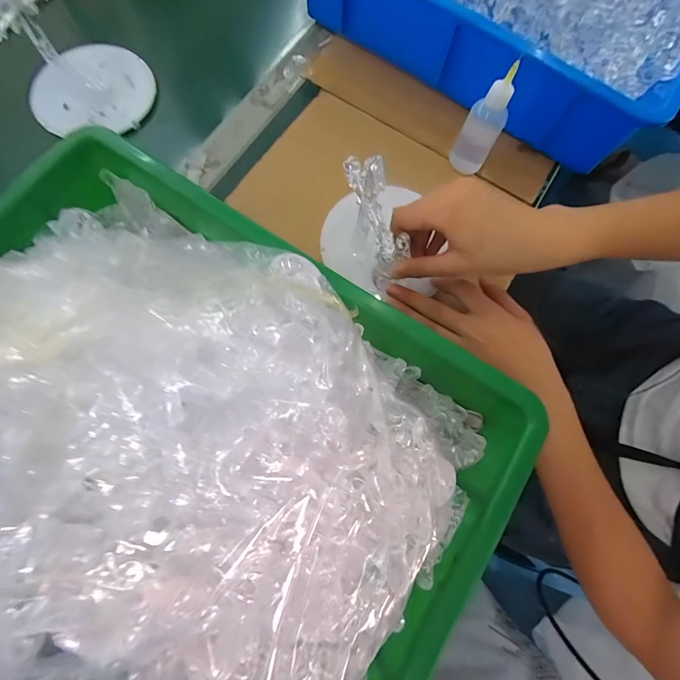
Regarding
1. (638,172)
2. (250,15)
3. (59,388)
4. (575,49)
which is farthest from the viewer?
(250,15)

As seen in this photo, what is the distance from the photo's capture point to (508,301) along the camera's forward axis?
331 mm

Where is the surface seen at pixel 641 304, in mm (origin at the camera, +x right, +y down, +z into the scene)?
(395, -47, 490)

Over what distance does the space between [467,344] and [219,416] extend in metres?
0.226

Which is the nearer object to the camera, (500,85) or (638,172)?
(500,85)

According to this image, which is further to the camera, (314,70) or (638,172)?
(638,172)

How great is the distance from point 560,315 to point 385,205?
0.939ft

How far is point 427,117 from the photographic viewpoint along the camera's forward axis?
0.418m

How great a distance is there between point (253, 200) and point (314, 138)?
91mm

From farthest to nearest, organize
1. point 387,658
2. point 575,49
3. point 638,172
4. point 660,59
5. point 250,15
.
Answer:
point 250,15 > point 638,172 > point 575,49 > point 660,59 > point 387,658

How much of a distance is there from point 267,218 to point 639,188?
0.867 metres

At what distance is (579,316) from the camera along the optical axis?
1.596ft

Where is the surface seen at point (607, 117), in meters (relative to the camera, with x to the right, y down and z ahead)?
(0.241, -0.201, 0.337)

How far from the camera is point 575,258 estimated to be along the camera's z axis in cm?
27.5

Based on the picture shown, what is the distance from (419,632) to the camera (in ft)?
0.728

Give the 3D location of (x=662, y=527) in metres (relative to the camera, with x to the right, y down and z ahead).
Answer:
(0.311, 0.181, 0.360)

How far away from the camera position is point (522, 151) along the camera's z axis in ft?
1.359

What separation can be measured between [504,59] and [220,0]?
1.095m

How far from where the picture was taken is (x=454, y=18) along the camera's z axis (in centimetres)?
34.3

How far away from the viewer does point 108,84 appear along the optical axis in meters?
0.422

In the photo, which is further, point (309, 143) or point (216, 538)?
point (309, 143)

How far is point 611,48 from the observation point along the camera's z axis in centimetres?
37.3

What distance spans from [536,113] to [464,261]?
0.715 feet
